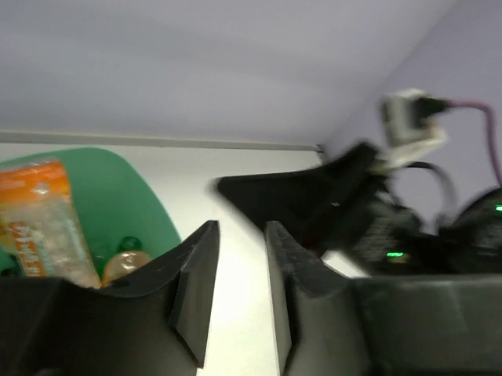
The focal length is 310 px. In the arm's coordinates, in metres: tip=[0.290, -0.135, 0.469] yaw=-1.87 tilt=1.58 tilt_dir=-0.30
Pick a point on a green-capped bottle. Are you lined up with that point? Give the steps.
Green-capped bottle: at (129, 255)
Going straight down, the gripper lands at: (115, 375)
Offset right in the picture ≈ -0.035 m (measured in the arm's xy plane; from this camera angle, the point appears right of the landing spot)
Offset up in the picture ≈ 0.101 m
Picture right, in the arm's axes = (cos(yaw), sin(yaw)) = (cos(-1.87), sin(-1.87)) = (-0.295, -0.956)
Picture up, in the arm's axes = (-sin(yaw), cos(yaw)) = (0.956, -0.295)
Move = offset right × picture right + offset up × picture up = -0.035 × (-0.295, -0.956) + 0.101 × (0.956, -0.295) = (0.107, 0.004) m
Goal = tip + move = (0.290, -0.135) + (0.107, 0.004) = (0.397, -0.131) m
Length of the move = √(0.107² + 0.004²) = 0.107 m
Lined up (within 0.02 m)? 0.107 ≥ 0.02, so no
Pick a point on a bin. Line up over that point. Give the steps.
Bin: at (118, 188)
Going straight down, the gripper lands at: (115, 375)
Offset right in the picture ≈ -0.073 m
Offset up in the picture ≈ 0.185 m
Picture right, in the arm's axes = (cos(yaw), sin(yaw)) = (cos(-1.87), sin(-1.87)) = (-0.295, -0.956)
Picture up, in the arm's axes = (-sin(yaw), cos(yaw)) = (0.956, -0.295)
Move = offset right × picture right + offset up × picture up = -0.073 × (-0.295, -0.956) + 0.185 × (0.956, -0.295) = (0.198, 0.015) m
Goal = tip + move = (0.290, -0.135) + (0.198, 0.015) = (0.488, -0.120) m
Length of the move = √(0.198² + 0.015²) = 0.199 m
Lined up to begin with (within 0.02 m)? 0.199 ≥ 0.02, so no
